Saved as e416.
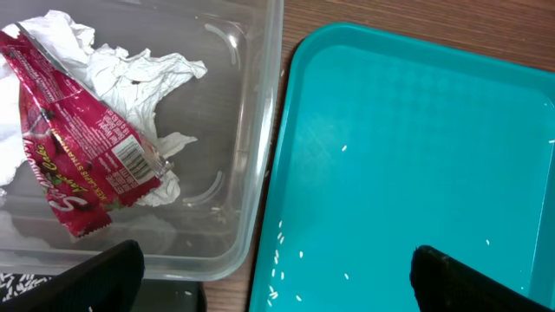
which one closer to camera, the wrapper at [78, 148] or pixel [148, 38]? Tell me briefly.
The wrapper at [78, 148] is closer.
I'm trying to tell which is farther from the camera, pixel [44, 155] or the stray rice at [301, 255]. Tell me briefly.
The stray rice at [301, 255] is the more distant one.
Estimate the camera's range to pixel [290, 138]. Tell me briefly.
9.7 inches, roughly.
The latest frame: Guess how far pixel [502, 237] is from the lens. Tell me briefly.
About 11.3 inches from the camera.
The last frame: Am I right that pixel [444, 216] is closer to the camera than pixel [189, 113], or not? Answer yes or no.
no
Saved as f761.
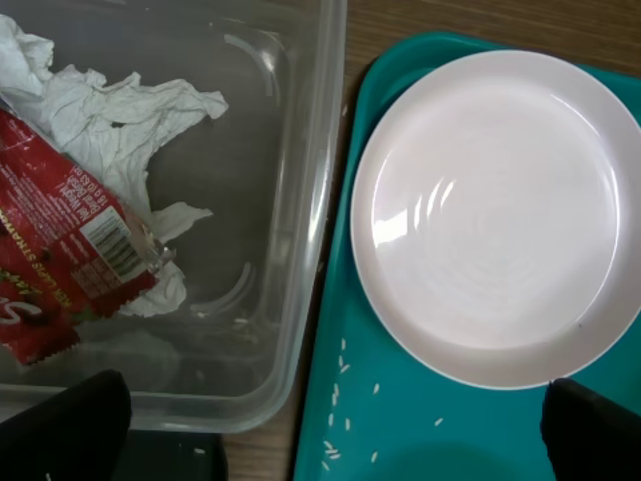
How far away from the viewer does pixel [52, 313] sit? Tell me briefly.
Somewhere near 6.7 inches.
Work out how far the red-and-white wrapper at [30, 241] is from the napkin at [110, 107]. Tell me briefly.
Around 2.6 inches, point to point.
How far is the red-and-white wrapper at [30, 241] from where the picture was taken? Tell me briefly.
7.2 inches, roughly.
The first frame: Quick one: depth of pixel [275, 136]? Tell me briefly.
Around 9.7 inches.
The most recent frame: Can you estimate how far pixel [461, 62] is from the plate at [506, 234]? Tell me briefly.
Close to 4.0 inches.
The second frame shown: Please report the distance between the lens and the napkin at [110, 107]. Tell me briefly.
About 7.7 inches.
